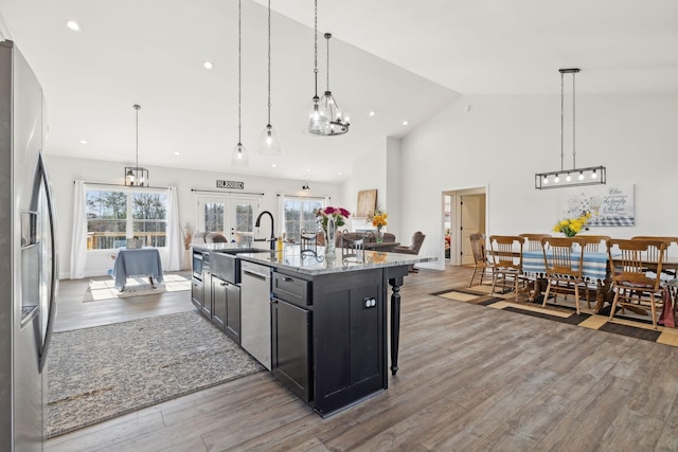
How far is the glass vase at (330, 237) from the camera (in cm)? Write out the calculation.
Edge pixels: (330, 218), (330, 261)
Actual size ≈ 34.3 cm
Size in the image = 261 - 218 = 43 px
Focal length ≈ 330 px
Depth = focal length * actual size / size in the image = 330 * 34.3 / 43 = 263.2 cm
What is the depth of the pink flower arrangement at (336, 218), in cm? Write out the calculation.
Edge pixels: (316, 220), (350, 214)
Actual size ≈ 28.4 cm
Size in the image = sqrt((350 - 316)^2 + (220 - 214)^2) = 35 px
Depth = focal length * actual size / size in the image = 330 * 28.4 / 35 = 267.8 cm
